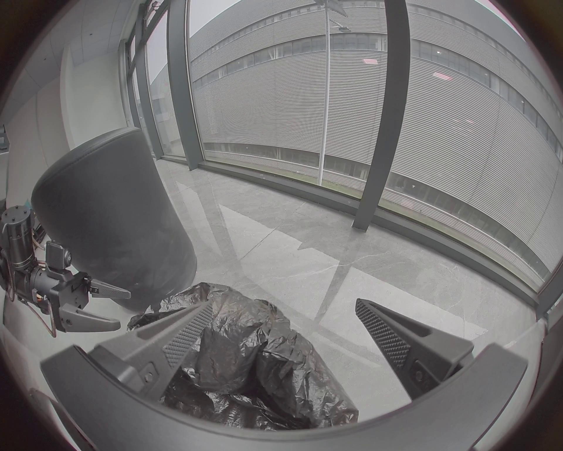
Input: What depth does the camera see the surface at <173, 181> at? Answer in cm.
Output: 114.4
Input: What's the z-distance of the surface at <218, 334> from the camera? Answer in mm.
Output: 103
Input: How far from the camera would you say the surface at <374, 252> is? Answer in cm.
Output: 49.8
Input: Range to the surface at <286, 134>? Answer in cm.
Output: 71.7
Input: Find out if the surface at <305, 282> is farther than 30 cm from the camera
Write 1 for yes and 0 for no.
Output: 1
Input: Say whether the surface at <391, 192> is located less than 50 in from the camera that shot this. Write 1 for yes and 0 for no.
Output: 1
